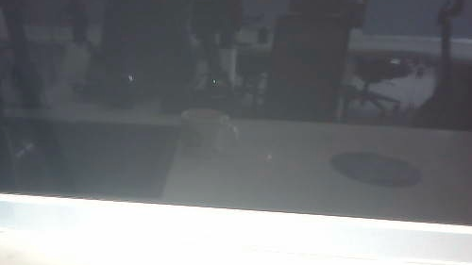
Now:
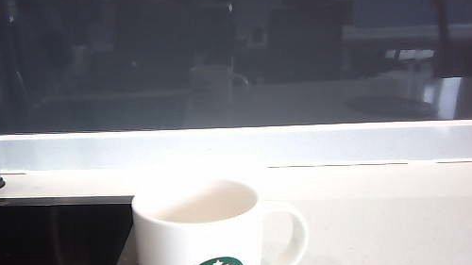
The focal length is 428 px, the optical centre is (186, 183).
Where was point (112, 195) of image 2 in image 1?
out of view
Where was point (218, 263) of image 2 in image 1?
out of view
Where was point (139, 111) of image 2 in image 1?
[119, 182]
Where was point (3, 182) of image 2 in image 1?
out of view
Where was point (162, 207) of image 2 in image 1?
out of view
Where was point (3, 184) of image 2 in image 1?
out of view
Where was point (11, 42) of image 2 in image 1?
out of view
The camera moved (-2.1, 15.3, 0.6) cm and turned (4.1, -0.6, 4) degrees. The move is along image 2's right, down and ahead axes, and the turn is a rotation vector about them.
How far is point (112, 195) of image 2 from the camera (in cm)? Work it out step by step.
In image 1: out of view, so can't triangulate
Depth: about 52.1 cm
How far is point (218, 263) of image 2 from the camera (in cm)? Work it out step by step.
In image 1: out of view, so can't triangulate
Depth: about 25.9 cm
